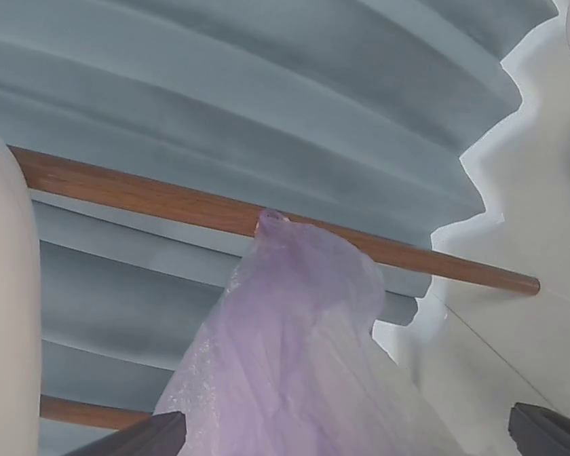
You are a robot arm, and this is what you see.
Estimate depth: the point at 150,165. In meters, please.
0.458m
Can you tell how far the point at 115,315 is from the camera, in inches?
19.4in
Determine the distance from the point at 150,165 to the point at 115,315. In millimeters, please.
222mm
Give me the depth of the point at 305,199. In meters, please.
0.533m
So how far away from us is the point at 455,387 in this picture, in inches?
20.7in
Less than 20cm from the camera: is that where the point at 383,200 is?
Nope
